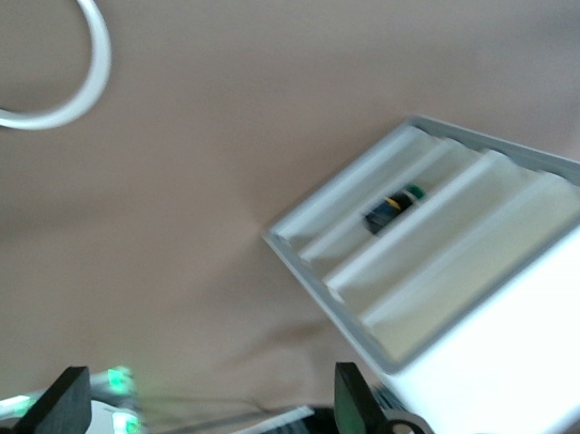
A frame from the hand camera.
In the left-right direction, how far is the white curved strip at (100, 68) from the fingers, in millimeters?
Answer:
left: 135
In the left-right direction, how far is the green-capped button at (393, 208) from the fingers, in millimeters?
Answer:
right: 200
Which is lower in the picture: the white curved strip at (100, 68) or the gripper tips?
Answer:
The gripper tips.
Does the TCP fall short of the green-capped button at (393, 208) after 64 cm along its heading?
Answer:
No.
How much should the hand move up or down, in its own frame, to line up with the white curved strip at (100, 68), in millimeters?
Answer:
up: 191
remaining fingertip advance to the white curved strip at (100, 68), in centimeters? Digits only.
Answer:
28
